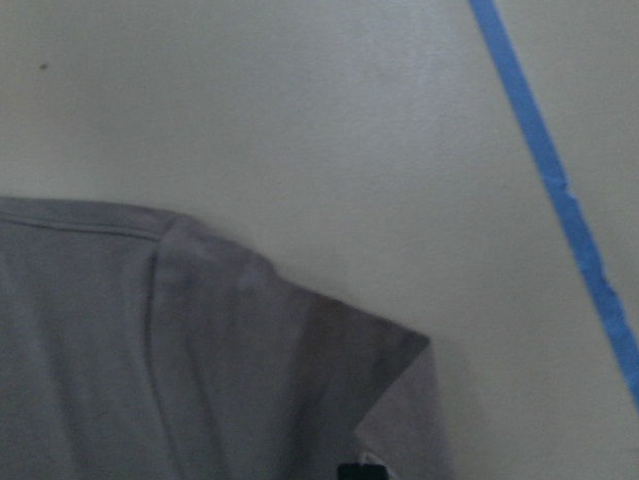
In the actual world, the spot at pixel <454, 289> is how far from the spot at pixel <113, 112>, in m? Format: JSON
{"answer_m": 0.187}

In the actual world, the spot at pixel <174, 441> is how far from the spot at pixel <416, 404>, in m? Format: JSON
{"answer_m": 0.108}

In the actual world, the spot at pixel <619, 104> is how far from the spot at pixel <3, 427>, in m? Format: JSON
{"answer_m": 0.318}

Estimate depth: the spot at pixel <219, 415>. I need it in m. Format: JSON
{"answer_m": 0.208}

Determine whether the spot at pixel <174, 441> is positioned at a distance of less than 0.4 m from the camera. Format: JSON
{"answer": true}

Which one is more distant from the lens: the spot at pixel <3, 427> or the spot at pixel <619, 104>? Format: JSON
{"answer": "spot at pixel <3, 427>"}

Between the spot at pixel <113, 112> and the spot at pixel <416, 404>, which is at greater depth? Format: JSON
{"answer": "spot at pixel <113, 112>"}

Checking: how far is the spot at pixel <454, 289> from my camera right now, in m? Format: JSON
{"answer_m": 0.202}

